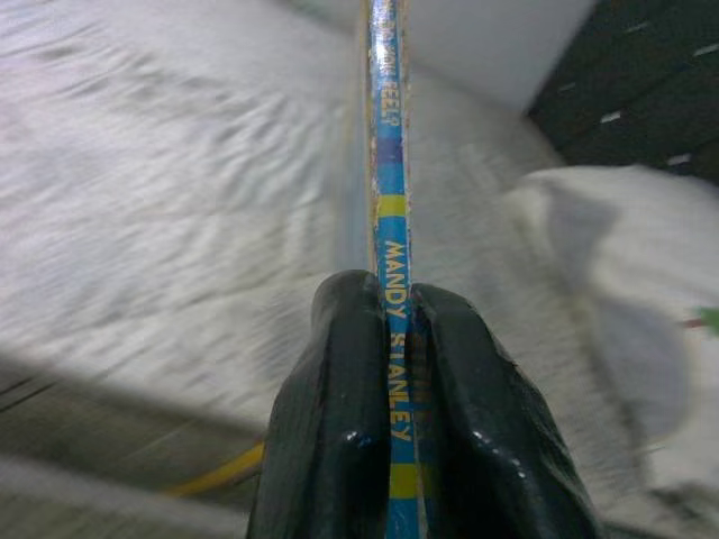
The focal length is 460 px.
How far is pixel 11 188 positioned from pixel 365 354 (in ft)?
1.277

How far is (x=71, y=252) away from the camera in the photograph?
0.322 meters

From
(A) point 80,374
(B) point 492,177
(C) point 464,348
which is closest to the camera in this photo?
(C) point 464,348

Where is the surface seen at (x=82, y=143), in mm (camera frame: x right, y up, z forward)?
(-261, 116, 420)

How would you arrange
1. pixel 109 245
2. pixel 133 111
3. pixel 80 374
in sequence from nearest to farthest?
pixel 80 374
pixel 109 245
pixel 133 111

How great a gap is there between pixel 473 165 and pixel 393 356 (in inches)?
34.10

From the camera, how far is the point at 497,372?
0.066 meters

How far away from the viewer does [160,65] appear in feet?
2.045

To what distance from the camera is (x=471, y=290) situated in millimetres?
531

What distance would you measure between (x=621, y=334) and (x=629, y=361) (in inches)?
1.29

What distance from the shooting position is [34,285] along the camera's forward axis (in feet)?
0.948

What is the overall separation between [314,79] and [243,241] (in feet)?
1.880

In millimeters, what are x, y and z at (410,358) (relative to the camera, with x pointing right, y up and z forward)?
(9, -18, 89)

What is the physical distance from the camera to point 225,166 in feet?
1.656

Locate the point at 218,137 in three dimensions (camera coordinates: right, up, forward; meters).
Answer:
(-0.174, 0.157, 0.546)

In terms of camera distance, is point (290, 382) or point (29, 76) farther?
point (29, 76)

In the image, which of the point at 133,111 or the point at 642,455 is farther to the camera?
the point at 133,111

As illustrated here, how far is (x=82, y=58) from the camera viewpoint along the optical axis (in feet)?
1.763

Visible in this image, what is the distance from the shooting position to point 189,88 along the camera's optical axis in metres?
0.608

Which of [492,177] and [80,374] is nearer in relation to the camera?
[80,374]

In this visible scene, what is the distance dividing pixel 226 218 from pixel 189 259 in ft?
0.246

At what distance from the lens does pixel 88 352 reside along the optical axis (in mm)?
280
